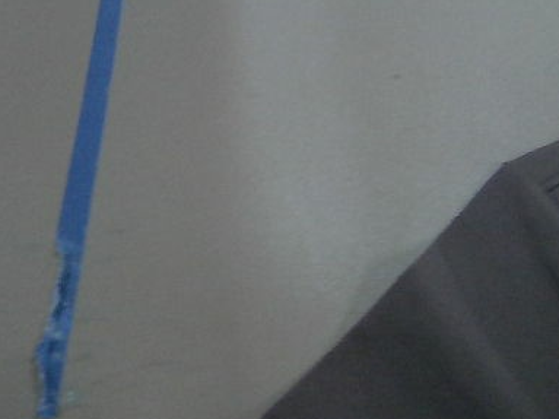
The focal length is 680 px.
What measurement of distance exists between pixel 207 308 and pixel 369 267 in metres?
0.057

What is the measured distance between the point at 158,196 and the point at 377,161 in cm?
8.3

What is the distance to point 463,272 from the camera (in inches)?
9.21

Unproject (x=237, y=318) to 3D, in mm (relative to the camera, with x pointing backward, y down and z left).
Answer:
(-216, 35, 14)

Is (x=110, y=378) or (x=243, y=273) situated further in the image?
(x=243, y=273)

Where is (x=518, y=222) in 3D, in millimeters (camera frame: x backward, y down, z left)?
(-247, 5, -86)

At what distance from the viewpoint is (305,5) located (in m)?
0.304

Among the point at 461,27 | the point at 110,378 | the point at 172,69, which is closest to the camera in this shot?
the point at 110,378

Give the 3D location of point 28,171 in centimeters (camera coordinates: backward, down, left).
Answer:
(-24.1, -1.4, 9.0)

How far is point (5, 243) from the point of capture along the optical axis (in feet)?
0.736

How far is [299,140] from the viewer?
0.260 metres

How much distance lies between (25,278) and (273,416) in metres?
0.092

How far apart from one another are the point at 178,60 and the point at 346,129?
0.074m

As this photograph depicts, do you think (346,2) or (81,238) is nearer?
(81,238)

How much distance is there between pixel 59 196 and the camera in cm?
23.6

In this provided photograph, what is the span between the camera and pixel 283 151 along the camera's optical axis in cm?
25.6

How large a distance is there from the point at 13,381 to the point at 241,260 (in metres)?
0.080

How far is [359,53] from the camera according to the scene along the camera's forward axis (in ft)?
0.950

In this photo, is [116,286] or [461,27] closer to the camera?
[116,286]

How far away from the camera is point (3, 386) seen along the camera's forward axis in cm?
19.8

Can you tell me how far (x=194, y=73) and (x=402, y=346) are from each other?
0.446 feet

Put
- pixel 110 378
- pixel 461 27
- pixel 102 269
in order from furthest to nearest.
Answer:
pixel 461 27 → pixel 102 269 → pixel 110 378

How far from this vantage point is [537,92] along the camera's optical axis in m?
0.286
